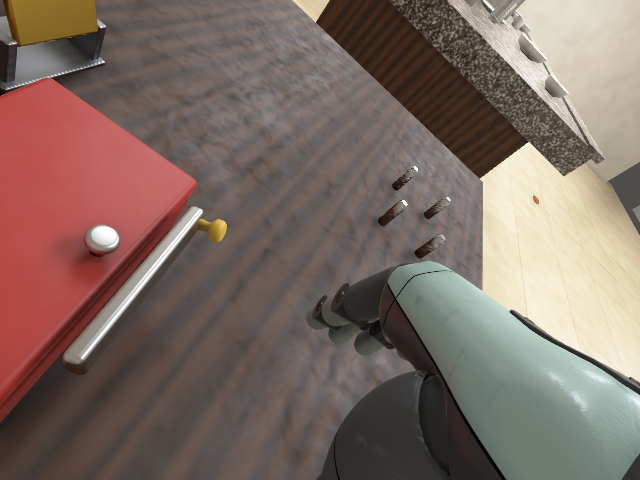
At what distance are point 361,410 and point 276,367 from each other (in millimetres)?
270

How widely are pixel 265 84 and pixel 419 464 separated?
24.52 inches

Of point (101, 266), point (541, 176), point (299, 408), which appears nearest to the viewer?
point (101, 266)

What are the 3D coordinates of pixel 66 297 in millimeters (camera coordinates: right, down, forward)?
(-148, 33, 222)

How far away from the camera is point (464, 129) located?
1492 millimetres

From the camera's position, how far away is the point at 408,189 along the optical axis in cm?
71.6

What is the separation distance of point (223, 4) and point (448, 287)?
2.452 ft

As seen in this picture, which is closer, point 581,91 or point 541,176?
point 541,176

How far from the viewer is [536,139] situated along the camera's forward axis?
1373mm

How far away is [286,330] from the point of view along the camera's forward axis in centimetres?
38.3

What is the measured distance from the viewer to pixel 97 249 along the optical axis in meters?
0.23

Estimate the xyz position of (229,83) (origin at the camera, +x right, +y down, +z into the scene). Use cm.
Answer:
(-13.3, -23.0, 56.0)

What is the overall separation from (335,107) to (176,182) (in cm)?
48.0

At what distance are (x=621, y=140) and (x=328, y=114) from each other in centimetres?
962.6

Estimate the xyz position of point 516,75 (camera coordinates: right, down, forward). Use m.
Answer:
(0.661, -0.553, 1.283)

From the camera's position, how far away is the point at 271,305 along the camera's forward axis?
1.276 ft

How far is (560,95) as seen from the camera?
4.984 feet

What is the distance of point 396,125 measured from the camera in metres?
0.86

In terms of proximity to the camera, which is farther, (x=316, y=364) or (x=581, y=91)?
(x=581, y=91)

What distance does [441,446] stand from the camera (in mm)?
85

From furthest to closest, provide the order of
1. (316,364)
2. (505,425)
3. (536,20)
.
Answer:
1. (536,20)
2. (316,364)
3. (505,425)

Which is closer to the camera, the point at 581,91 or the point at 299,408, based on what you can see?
the point at 299,408

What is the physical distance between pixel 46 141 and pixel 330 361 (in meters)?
0.31
